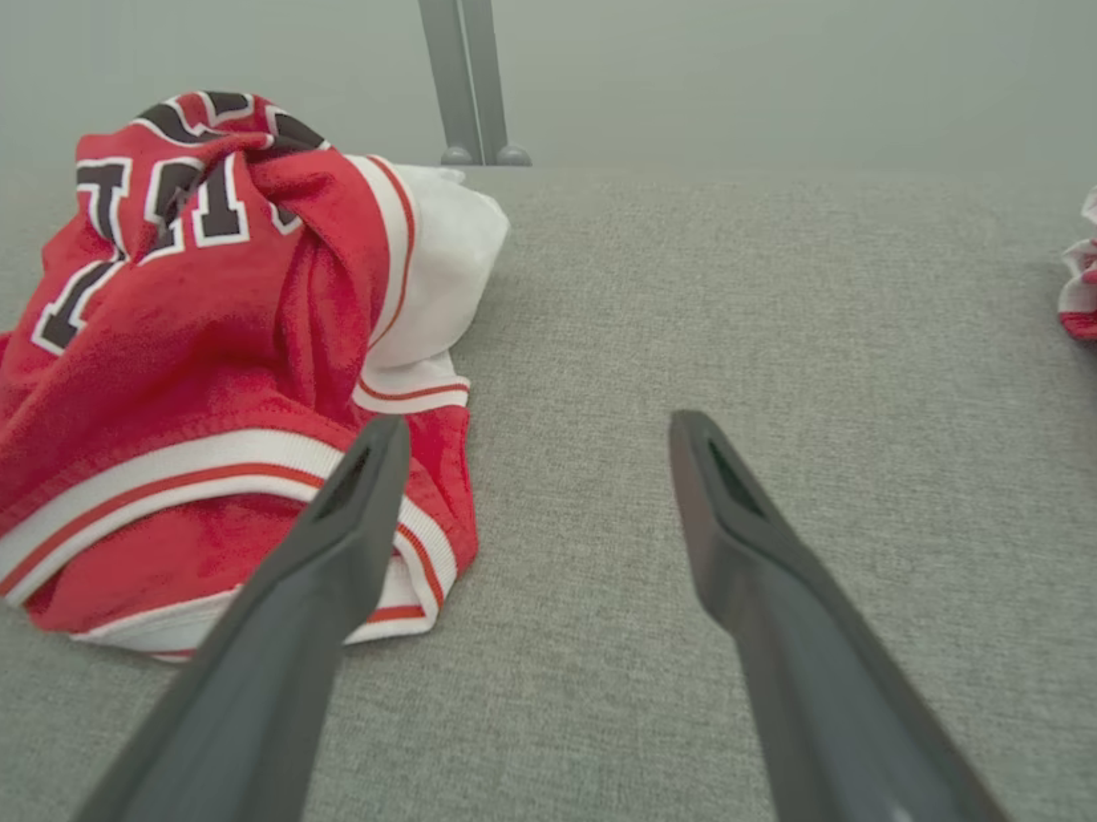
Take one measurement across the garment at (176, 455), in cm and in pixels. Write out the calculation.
True span ≈ 17.2 cm
Endpoints: (158, 654), (210, 93)
Apparent span = √((210 − 158)² + (654 − 93)²) = 563 px
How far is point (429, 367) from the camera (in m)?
0.257
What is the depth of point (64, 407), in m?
0.164
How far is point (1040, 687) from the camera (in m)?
0.161
